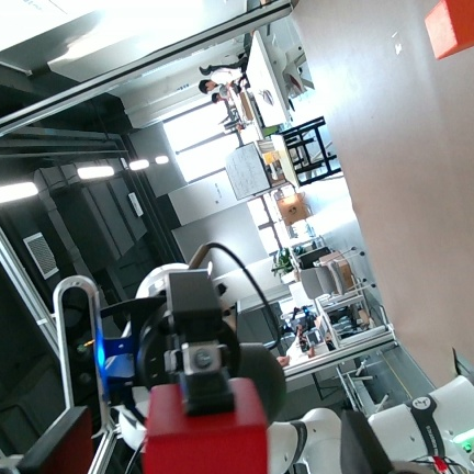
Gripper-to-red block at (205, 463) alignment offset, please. 0.006 m to the left; 0.018 m down
